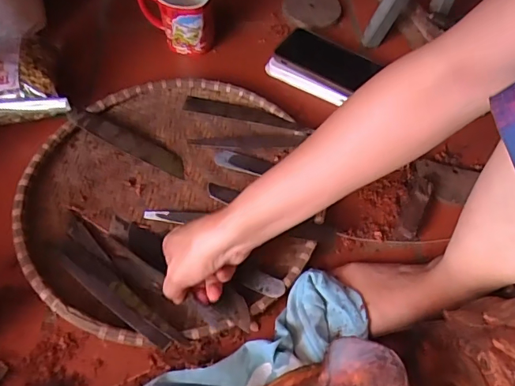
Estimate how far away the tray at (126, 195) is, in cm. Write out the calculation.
Endpoints: (13, 243), (314, 243)
Actual size ≈ 35.6 cm
Size in pixels = 314 − 13 = 301 px
Focal length ≈ 460 px
Distance = focal length × actual size / size in pixels = 460 × 35.6 / 301 = 54.4 cm
